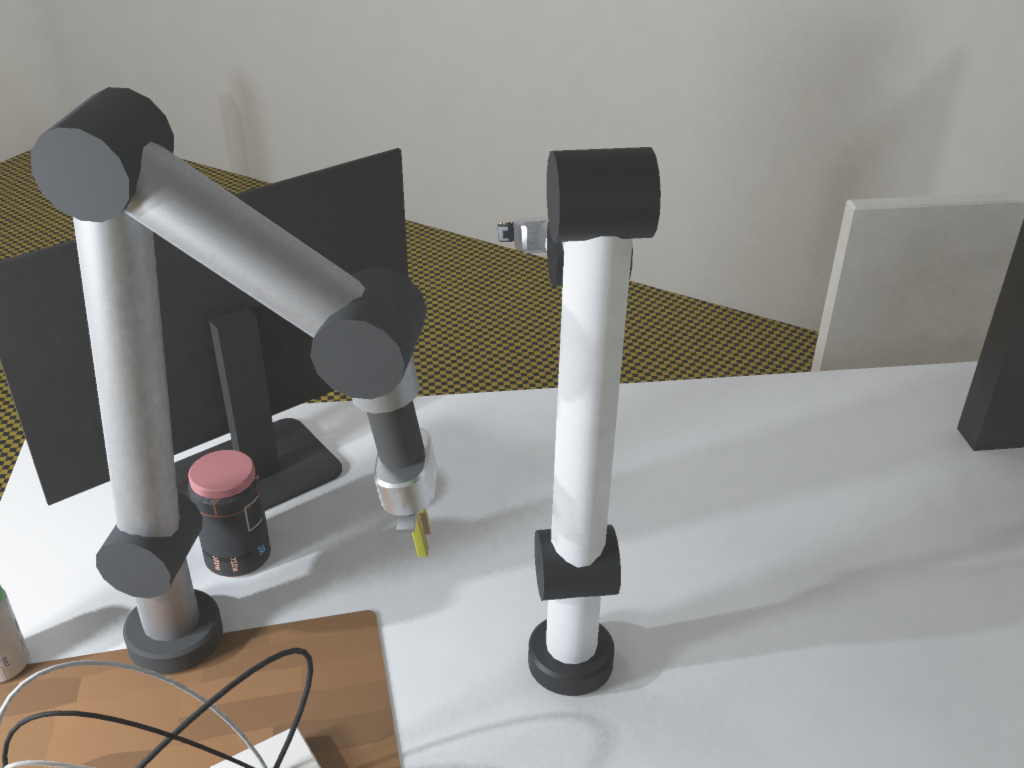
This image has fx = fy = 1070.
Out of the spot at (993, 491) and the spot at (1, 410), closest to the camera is the spot at (993, 491).
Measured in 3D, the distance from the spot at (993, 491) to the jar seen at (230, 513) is 1.08 metres.
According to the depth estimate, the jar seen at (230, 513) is 1.34 metres from the camera.
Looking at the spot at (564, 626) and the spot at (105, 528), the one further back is the spot at (105, 528).
